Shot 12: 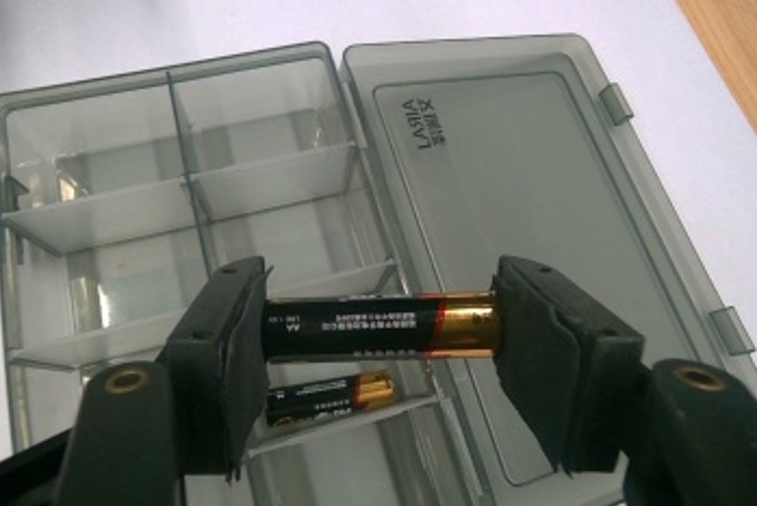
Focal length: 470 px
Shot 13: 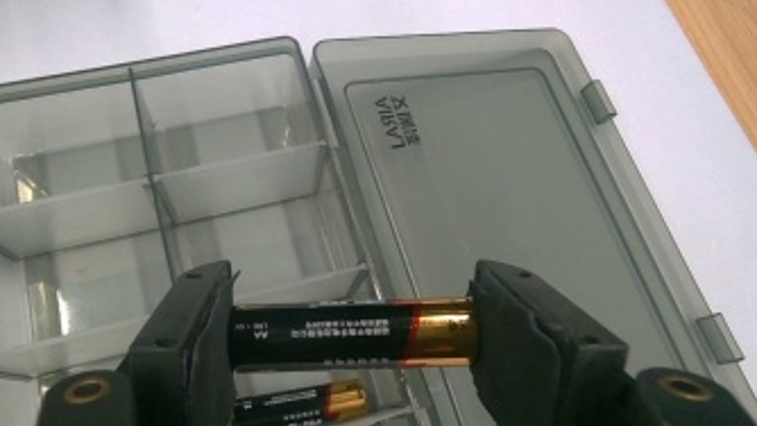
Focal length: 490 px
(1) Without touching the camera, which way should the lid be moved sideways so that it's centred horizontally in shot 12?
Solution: left
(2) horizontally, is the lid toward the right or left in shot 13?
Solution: right
